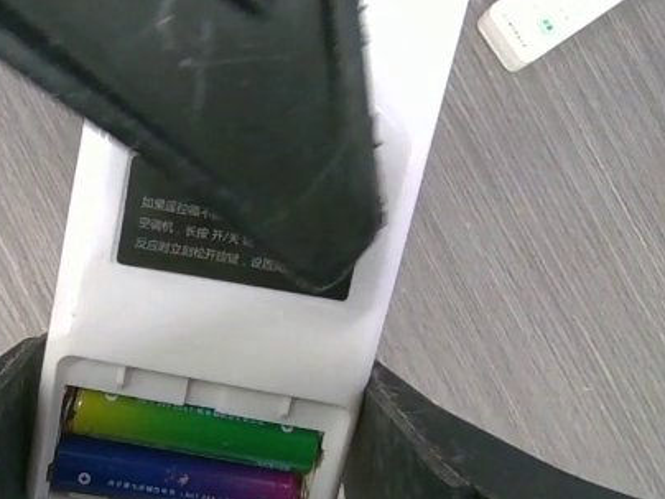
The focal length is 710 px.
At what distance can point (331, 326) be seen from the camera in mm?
112

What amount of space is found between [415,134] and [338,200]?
0.02 m

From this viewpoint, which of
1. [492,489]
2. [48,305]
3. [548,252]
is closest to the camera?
[492,489]

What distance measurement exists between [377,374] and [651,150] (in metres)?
0.34

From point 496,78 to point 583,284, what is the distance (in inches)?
4.67

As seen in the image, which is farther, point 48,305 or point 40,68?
point 48,305

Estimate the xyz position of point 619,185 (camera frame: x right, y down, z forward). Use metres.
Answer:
(0.151, -0.034, 0.413)

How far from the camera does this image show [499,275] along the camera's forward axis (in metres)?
0.39

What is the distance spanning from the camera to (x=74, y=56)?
0.268 feet

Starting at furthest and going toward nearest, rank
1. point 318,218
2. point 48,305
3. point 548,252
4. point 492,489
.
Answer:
point 548,252
point 48,305
point 318,218
point 492,489

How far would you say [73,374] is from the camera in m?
0.11

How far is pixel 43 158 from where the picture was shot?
348 millimetres

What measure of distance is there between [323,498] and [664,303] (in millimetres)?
342

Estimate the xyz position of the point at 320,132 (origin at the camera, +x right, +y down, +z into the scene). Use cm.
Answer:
(-0.2, -1.6, 9.7)

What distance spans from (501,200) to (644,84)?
103mm

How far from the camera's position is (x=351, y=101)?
97 millimetres

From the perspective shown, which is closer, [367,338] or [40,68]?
[40,68]

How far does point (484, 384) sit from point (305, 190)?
310 millimetres

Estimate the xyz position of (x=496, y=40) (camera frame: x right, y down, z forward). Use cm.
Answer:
(8.3, -10.8, 39.4)

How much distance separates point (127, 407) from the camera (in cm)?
11.0

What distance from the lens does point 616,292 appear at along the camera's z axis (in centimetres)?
40.8

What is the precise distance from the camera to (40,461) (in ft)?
0.36
